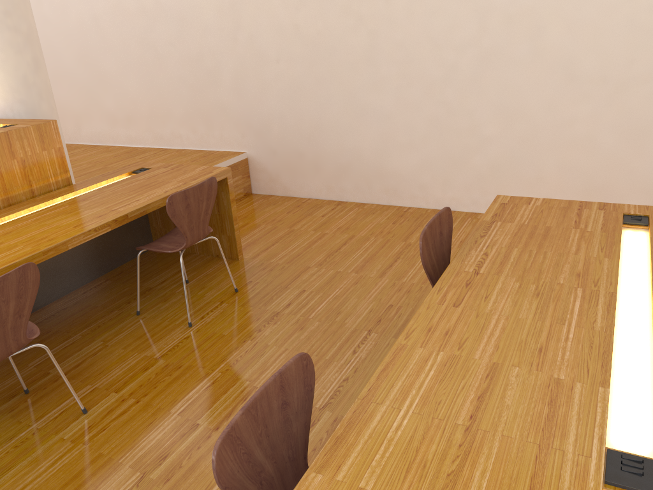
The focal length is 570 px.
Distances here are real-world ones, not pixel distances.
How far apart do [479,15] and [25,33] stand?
9.32 feet

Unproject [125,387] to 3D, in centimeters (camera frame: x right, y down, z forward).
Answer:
(-87, 62, 245)

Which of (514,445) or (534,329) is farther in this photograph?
(534,329)

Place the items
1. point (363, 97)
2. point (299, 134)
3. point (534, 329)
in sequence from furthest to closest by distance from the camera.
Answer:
point (299, 134)
point (363, 97)
point (534, 329)

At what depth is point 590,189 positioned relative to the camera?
3.75 m

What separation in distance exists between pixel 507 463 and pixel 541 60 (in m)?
3.13

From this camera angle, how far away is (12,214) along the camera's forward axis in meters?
2.89

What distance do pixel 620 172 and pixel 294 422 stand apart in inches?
124

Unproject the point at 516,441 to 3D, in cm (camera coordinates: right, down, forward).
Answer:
(39, 40, 115)

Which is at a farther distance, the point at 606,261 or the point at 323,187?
the point at 323,187

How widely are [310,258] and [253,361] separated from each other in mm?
1152

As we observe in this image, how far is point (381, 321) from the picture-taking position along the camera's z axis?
2.81m

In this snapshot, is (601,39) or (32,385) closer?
(32,385)

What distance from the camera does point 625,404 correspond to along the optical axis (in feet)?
4.13

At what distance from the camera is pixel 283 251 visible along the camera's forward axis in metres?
3.73

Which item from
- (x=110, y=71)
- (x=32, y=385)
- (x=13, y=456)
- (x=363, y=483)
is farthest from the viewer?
(x=110, y=71)

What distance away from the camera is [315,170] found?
4658 millimetres

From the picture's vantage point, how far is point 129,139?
5.48 m

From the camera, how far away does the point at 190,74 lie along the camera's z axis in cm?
487

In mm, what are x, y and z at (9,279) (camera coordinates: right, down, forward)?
(-1088, 119, 1939)

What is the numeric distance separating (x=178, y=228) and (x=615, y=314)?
196 cm

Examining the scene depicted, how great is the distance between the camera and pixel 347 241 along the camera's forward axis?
150 inches

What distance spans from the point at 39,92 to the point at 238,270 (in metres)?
1.70
